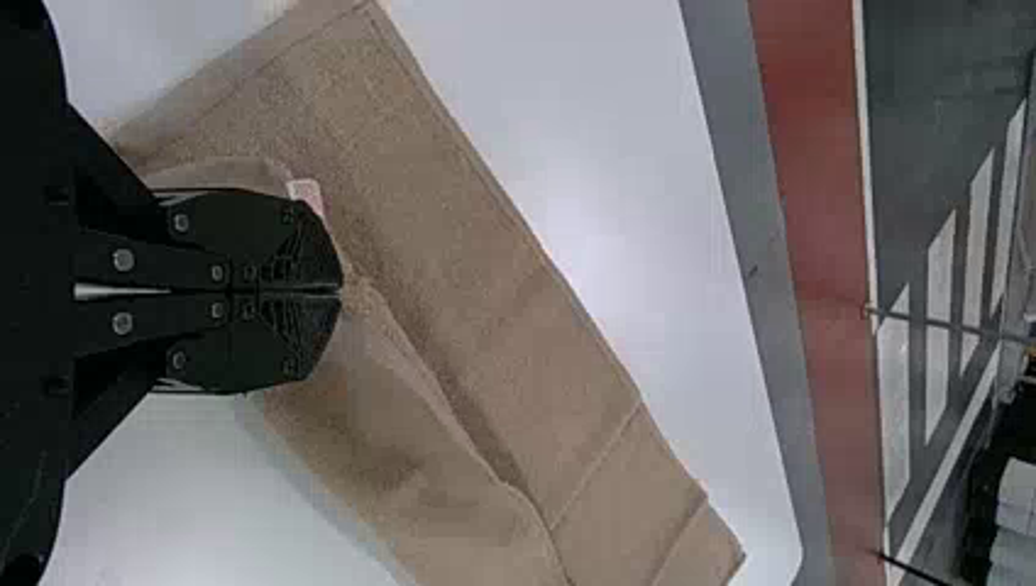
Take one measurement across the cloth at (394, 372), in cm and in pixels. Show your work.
Actual size ~ 21.0 cm
Edges: (289, 444), (552, 266)
Size in the image = sqrt((552 - 289)**2 + (444 - 266)**2) = 318 px
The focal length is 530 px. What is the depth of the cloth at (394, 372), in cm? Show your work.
Depth = focal length * actual size / size in the image = 530 * 21.0 / 318 = 35.0 cm
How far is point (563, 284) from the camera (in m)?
0.408
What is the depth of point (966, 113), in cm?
375.6
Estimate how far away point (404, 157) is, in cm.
31.0
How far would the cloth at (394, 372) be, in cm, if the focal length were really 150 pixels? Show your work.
Depth = focal length * actual size / size in the image = 150 * 21.0 / 318 = 9.9 cm
